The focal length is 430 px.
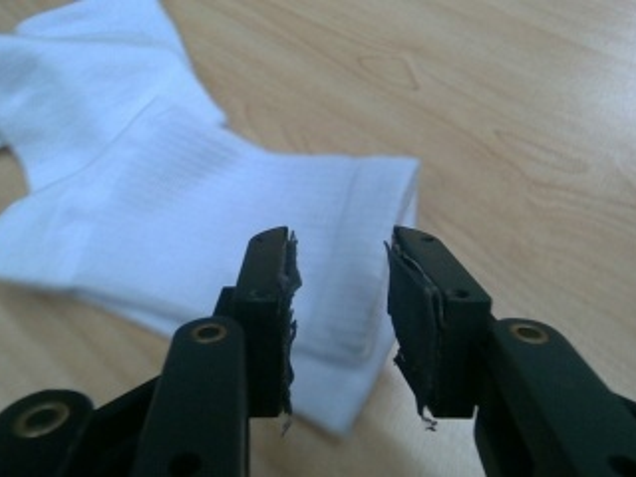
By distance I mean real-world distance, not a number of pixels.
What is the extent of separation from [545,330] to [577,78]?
162 mm

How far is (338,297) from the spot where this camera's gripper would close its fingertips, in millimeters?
30

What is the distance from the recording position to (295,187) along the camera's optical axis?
0.541ft

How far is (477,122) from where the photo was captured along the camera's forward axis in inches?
7.06

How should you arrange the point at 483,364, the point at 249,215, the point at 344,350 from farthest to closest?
the point at 249,215
the point at 344,350
the point at 483,364

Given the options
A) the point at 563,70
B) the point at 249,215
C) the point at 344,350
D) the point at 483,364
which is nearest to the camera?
the point at 483,364

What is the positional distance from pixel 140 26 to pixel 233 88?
56 millimetres

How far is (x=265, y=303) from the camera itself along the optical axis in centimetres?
7.3

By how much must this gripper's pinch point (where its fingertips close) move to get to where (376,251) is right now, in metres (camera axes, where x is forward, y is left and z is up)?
(0.024, -0.013, 0.004)

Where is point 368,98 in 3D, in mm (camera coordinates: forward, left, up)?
(187, -22, 61)

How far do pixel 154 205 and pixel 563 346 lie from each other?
13.7cm

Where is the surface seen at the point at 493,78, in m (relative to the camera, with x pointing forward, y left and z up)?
(0.188, -0.076, 0.069)

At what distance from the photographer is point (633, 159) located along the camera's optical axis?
0.555 ft

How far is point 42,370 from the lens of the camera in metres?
0.145

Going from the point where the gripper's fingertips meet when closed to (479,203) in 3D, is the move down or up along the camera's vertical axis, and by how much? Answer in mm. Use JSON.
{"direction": "up", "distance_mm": 22}

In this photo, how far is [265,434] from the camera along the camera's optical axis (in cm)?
13.4

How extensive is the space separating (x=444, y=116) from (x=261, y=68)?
3.34 inches

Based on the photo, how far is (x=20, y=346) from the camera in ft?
0.486

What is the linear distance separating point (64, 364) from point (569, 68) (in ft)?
0.763

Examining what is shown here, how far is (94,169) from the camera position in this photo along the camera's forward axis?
0.165 m

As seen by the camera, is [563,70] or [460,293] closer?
[460,293]

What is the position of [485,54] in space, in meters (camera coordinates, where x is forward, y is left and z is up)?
(0.195, -0.075, 0.082)

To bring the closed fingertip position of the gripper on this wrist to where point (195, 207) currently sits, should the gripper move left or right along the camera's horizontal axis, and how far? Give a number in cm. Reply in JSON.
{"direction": "left", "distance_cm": 5.1}

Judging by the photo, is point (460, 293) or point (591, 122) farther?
point (591, 122)

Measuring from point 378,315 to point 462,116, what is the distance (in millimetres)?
95

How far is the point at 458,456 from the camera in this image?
0.426 feet

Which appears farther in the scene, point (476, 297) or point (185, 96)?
point (185, 96)
